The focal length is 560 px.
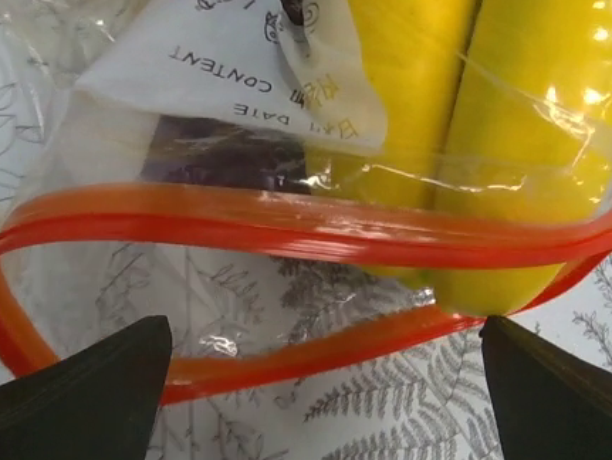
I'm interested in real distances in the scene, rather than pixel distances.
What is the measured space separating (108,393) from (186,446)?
84mm

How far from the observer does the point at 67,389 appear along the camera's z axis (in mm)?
94

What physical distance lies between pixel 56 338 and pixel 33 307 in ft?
0.04

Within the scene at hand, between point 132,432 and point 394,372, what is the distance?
0.10 metres

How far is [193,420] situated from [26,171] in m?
0.10

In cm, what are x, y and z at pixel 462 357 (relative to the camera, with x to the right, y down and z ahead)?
(5.9, 4.8, 20.5)

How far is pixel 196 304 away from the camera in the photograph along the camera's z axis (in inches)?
7.54

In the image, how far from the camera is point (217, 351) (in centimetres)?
19.0

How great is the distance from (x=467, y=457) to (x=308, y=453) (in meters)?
0.06

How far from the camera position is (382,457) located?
0.635ft

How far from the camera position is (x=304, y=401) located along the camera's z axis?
19.2 cm

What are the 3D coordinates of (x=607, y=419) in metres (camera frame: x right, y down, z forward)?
(0.045, 0.028, 0.079)

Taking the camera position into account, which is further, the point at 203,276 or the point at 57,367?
the point at 203,276

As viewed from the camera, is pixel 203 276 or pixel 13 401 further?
pixel 203 276

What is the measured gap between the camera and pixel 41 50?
197mm

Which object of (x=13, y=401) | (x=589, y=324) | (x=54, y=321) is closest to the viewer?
(x=13, y=401)

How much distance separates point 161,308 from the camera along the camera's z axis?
0.19 meters

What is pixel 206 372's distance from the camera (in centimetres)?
18.7

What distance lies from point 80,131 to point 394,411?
14.5 cm

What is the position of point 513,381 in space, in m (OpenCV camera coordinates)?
(0.046, 0.034, 0.121)

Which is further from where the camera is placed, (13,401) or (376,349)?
(376,349)

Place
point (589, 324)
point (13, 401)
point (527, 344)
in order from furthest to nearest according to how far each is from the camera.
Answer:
point (589, 324), point (527, 344), point (13, 401)

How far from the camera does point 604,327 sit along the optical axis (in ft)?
0.71
